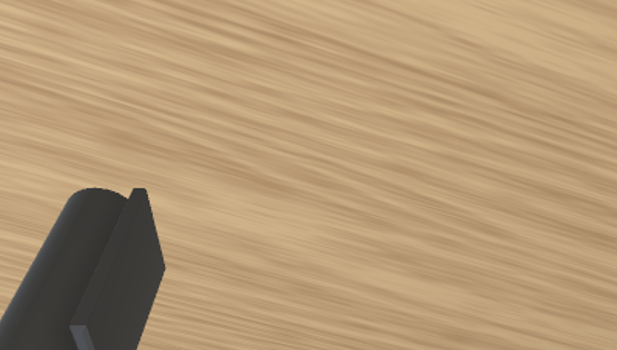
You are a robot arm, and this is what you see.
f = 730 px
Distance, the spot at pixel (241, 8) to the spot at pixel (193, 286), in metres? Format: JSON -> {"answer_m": 0.211}
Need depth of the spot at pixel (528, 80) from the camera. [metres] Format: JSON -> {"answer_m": 0.360}
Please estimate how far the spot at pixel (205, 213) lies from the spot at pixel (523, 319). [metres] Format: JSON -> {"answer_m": 0.217}
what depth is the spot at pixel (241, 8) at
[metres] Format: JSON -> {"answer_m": 0.355}
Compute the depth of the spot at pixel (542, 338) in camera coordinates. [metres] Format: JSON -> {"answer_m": 0.491}
